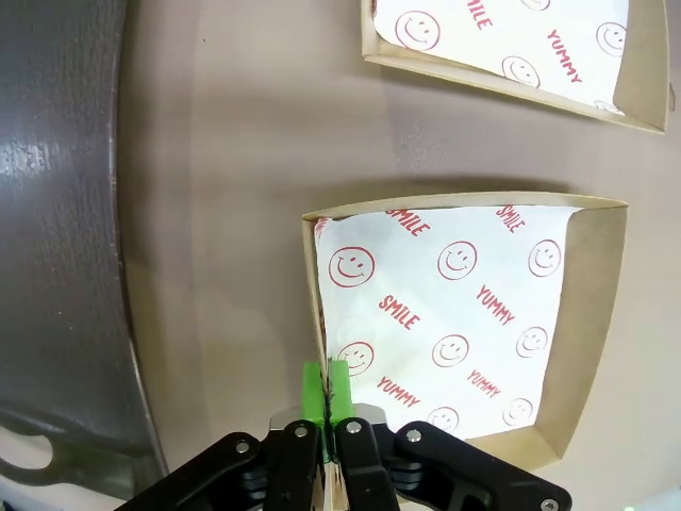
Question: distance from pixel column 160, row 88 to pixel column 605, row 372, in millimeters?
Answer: 282

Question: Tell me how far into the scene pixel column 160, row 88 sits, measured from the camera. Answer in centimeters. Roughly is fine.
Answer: 14

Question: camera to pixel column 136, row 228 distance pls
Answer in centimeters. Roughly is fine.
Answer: 15

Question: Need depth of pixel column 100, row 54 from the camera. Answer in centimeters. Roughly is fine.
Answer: 12

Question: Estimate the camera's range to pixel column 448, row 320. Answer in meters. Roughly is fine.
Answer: 0.17

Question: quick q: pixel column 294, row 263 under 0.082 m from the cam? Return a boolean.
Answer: false

